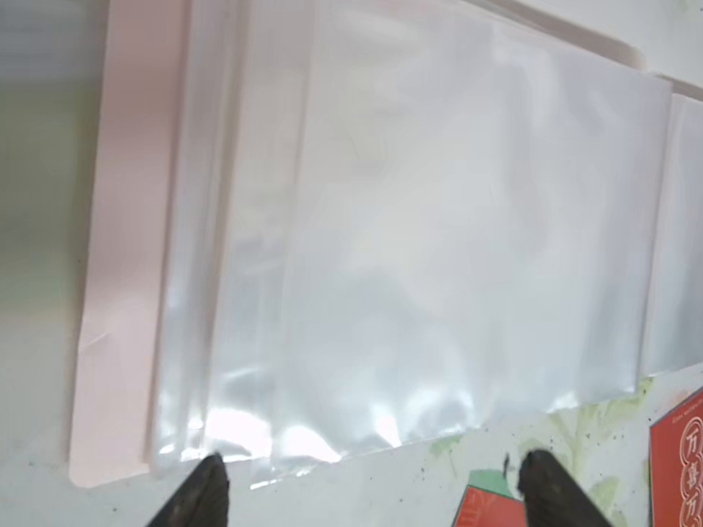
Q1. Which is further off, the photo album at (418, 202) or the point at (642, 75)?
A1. The point at (642, 75) is deeper.

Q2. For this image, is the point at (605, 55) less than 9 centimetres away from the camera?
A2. no

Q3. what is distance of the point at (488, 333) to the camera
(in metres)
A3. 0.197 metres from the camera.

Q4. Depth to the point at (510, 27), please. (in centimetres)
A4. Roughly 18.3 centimetres from the viewpoint.

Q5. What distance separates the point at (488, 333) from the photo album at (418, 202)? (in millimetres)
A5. About 64 millimetres.

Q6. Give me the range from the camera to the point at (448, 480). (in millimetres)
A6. About 209 millimetres.

